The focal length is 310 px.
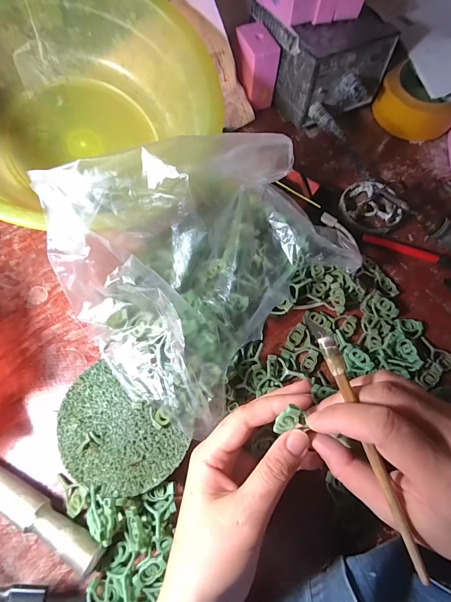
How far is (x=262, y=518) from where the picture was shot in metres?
0.182

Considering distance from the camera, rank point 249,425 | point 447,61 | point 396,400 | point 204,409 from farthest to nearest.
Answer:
point 447,61, point 204,409, point 249,425, point 396,400

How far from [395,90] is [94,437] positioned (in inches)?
19.41

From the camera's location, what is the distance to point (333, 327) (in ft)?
1.031

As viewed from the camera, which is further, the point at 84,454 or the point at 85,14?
the point at 85,14

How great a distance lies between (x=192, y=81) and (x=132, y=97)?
92mm

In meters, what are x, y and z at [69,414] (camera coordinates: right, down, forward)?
(-0.128, 0.092, 0.257)

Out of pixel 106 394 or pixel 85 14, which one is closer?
pixel 106 394

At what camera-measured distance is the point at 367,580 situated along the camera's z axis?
0.198 metres

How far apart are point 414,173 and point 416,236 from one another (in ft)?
0.302

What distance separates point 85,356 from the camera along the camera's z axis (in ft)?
0.980

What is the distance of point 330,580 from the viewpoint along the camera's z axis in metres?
0.211

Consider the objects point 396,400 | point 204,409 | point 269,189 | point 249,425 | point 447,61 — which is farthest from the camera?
point 447,61

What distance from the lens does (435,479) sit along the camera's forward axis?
0.153m

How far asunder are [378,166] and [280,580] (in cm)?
44.0

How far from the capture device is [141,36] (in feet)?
1.116

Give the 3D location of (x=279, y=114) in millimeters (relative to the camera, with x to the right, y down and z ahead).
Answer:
(71, -246, 415)

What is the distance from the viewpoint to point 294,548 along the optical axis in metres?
0.257

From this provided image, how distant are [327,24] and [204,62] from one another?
152 mm

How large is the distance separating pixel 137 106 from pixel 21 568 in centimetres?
46.5

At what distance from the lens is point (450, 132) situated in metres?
0.400

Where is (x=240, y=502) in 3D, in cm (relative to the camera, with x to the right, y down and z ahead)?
(0.9, 11.9, 18.6)

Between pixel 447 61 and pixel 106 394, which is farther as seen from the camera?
pixel 447 61
